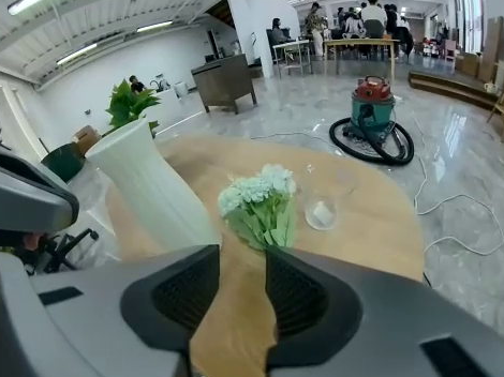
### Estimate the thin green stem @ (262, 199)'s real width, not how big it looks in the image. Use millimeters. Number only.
113

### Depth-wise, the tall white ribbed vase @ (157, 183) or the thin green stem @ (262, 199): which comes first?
tall white ribbed vase

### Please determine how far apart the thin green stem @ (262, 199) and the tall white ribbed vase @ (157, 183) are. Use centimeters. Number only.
14.1

